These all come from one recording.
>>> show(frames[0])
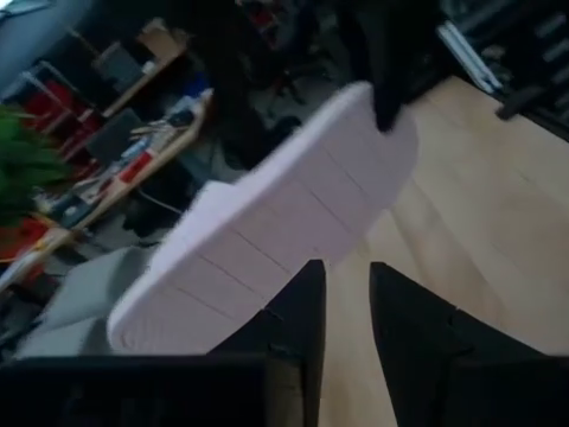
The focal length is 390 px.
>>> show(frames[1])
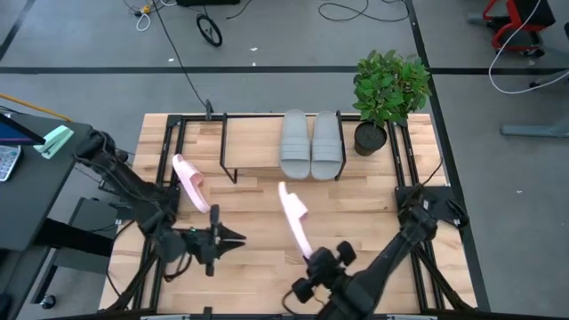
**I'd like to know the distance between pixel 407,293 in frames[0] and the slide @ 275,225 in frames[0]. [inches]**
6.7 inches

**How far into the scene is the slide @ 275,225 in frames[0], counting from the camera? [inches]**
9.8 inches

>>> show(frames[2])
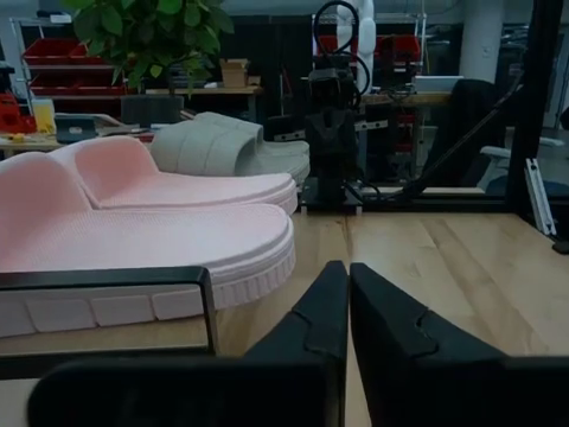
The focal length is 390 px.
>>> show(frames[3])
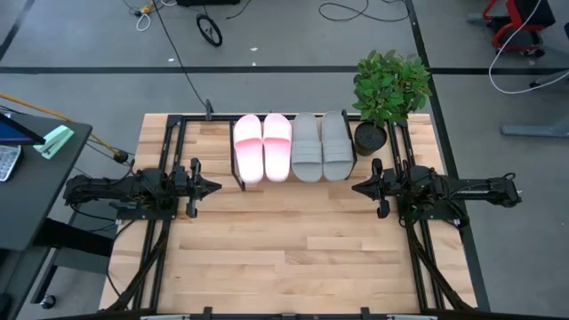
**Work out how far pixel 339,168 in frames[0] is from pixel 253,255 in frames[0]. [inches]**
3.1 inches

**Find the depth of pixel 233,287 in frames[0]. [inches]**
9.8 inches

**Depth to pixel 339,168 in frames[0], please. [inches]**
9.9 inches

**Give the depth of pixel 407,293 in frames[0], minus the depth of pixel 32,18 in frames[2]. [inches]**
-184.6 inches

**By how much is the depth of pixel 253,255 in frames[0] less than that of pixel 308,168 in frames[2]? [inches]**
5.4 inches

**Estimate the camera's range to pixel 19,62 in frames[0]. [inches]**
170.5 inches

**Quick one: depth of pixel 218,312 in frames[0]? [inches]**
9.8 inches

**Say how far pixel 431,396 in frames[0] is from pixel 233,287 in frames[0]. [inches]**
7.7 inches

